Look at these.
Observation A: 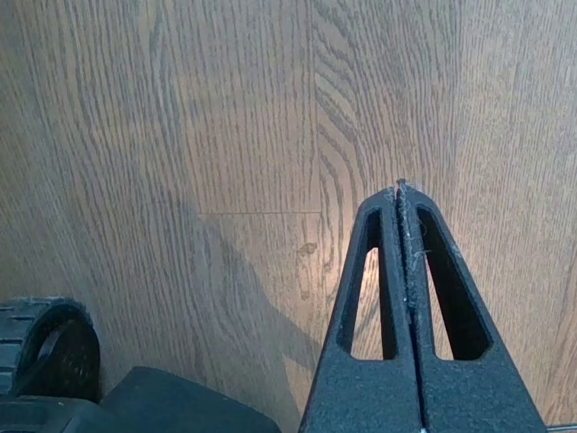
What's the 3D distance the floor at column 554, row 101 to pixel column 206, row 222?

Looks like 0.339m.

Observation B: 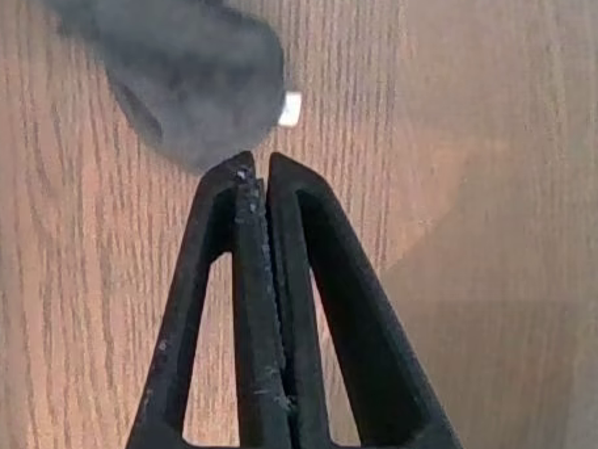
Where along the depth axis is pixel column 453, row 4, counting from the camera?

Close to 0.526m.

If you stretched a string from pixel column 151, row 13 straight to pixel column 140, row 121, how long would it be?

Roughly 0.068m in a straight line.

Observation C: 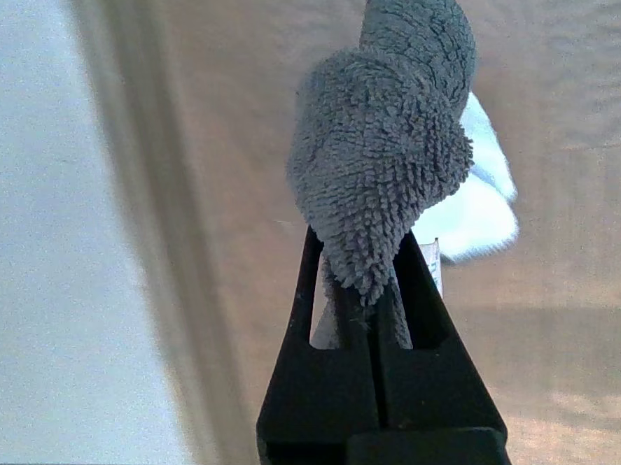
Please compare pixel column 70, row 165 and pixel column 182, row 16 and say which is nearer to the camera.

The closer one is pixel column 70, row 165.

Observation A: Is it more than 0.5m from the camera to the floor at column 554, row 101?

no

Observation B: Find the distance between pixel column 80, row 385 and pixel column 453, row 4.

roughly 0.333m

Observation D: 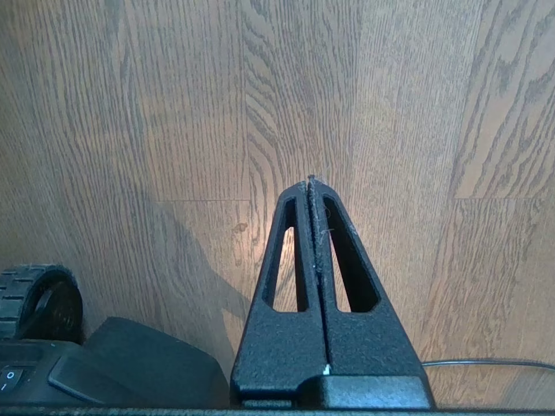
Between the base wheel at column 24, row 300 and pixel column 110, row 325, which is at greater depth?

The more distant is pixel column 110, row 325.

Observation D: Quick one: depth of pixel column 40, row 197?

Maybe 0.481m.

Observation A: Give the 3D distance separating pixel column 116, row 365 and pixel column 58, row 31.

My estimate is 0.354m.

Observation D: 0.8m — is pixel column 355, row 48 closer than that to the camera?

yes

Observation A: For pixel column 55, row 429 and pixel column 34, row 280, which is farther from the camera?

That's pixel column 34, row 280.

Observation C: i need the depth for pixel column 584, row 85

Roughly 0.254m from the viewpoint.

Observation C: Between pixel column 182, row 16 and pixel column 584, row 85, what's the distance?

Straight line: 0.242m.

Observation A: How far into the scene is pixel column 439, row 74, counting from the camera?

0.404m from the camera.

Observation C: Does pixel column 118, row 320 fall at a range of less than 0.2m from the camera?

no

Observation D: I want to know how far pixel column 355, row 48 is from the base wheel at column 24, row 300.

They're about 0.464m apart.

